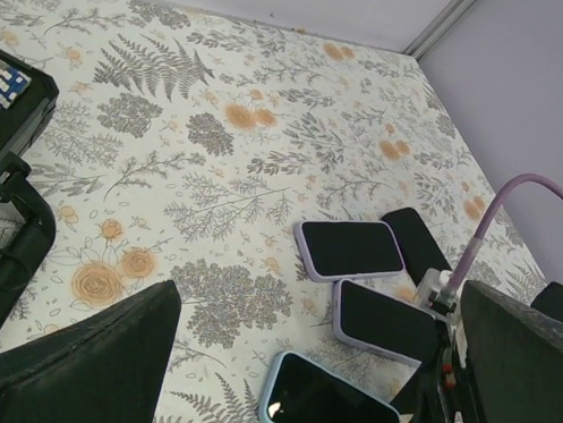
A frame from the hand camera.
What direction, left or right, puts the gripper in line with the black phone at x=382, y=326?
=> Right
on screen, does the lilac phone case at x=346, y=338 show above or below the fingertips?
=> Below
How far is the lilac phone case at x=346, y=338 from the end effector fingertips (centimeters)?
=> 38.2 centimeters
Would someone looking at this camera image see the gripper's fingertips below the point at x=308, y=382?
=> No
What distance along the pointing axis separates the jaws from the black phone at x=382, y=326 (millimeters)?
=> 190 millimeters
